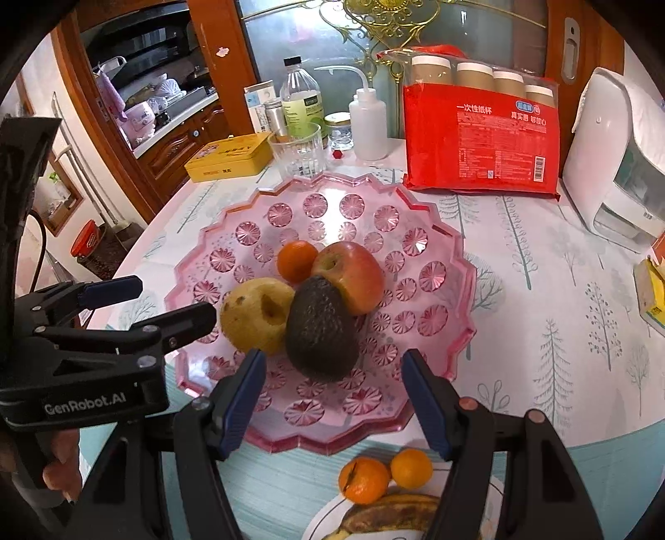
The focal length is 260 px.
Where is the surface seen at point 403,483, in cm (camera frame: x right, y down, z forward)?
(5.3, 15.0, 14.4)

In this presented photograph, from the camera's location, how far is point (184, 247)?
349mm

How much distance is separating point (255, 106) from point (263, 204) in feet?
1.128

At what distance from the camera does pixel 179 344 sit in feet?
0.331

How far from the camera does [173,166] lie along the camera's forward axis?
1.067m

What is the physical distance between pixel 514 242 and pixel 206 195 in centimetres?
52.3

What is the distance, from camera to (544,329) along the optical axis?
0.207 meters

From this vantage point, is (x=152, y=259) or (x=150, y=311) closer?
(x=150, y=311)

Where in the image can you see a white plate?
(320,523)

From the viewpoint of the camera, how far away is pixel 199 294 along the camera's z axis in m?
0.231

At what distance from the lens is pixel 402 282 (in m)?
0.239

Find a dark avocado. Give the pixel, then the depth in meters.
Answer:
(322, 332), 0.174 meters

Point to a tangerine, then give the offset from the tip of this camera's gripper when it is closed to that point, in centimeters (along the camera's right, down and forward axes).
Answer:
[296, 261], offset (-3.7, -6.1, 11.8)

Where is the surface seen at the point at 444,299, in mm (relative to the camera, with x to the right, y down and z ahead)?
(90, 11, 191)

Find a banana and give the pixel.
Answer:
(390, 515)

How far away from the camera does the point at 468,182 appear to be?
0.297m

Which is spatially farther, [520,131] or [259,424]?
[520,131]

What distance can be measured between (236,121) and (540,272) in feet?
2.326

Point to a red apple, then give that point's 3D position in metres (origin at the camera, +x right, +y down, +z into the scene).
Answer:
(353,273), at (0.017, -0.010, 0.207)

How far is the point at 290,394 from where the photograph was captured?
7.38 inches

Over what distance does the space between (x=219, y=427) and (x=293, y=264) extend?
0.644 feet

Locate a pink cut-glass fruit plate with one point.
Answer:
(449,266)
